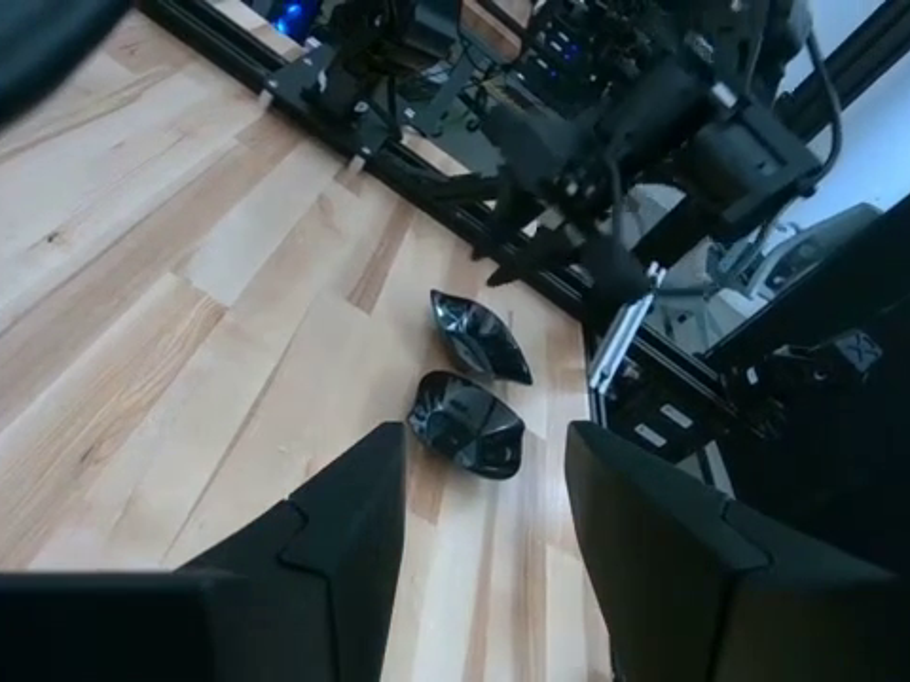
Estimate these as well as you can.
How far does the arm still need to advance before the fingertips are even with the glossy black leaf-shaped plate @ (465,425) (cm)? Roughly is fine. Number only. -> 28
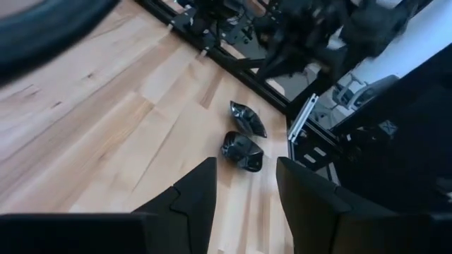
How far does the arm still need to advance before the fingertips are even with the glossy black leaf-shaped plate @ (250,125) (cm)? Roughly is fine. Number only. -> 37
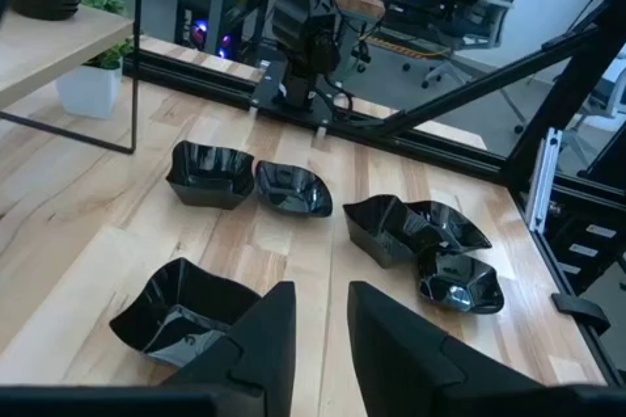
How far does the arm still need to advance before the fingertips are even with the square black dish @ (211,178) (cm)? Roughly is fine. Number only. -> 38
